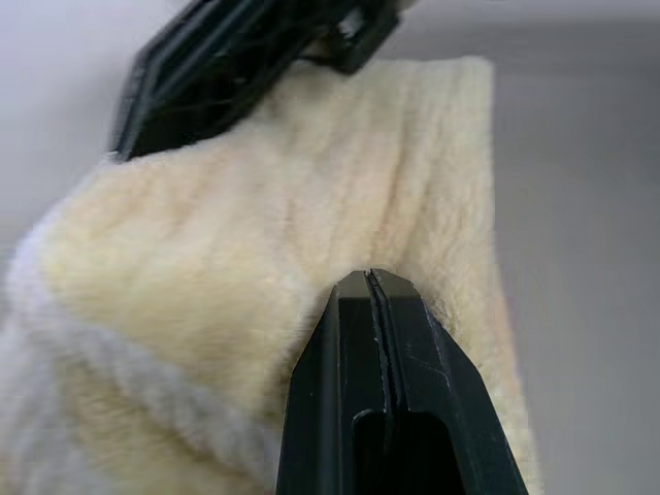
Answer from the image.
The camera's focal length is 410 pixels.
> Tell me the distance between the camera and the spot at <139, 85>.
a: 174 millimeters
b: 102 millimeters
b
> quick q: the spot at <410, 244> under 130 millimeters from the cam?
a: Yes
b: No
a
> Which is the far one, the spot at <448, 62> or the spot at <112, 330>?
a: the spot at <448, 62>
b: the spot at <112, 330>
a
> Could you estimate how far the spot at <360, 251> is from the camera?
a: 200 millimeters
b: 99 millimeters
b
> What distance separates the spot at <130, 131> from the camera?
a: 211 millimeters
b: 100 millimeters
b
> What's the depth to the spot at <329, 255>?
a: 48 millimeters
b: 95 millimeters
b
